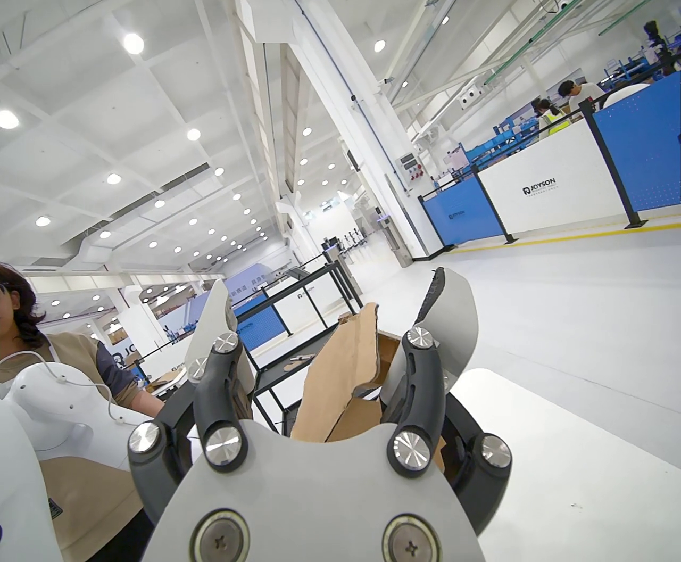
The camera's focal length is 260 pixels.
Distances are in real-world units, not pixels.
The spot at pixel x=559, y=262 and the spot at pixel x=156, y=148 sit about 5.21 meters from each other.
The offset in depth of the spot at pixel x=107, y=124 relative to the spot at pixel x=597, y=160 is 1.01 meters.
From the look of it, the spot at pixel x=94, y=124 is 2.89 meters from the camera.
In this image, the depth of the spot at pixel x=559, y=262 is roughly 2.19 meters.
The spot at pixel x=546, y=211 and the spot at pixel x=107, y=124 are 5.21 meters apart.
A straight line from the spot at pixel x=69, y=150 to the spot at pixel x=94, y=124 would be 0.47 meters long.
